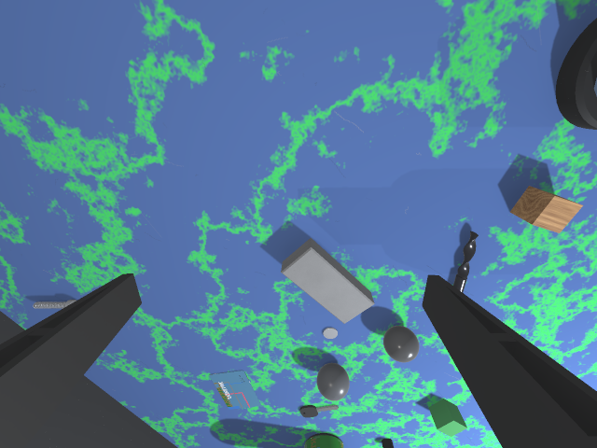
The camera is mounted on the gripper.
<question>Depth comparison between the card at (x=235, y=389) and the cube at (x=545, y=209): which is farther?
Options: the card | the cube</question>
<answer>the card</answer>
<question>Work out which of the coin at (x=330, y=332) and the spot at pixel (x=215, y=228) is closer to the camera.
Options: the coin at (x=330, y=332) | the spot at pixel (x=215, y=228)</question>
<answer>the spot at pixel (x=215, y=228)</answer>
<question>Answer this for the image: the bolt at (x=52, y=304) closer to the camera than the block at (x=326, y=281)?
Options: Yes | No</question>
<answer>No</answer>
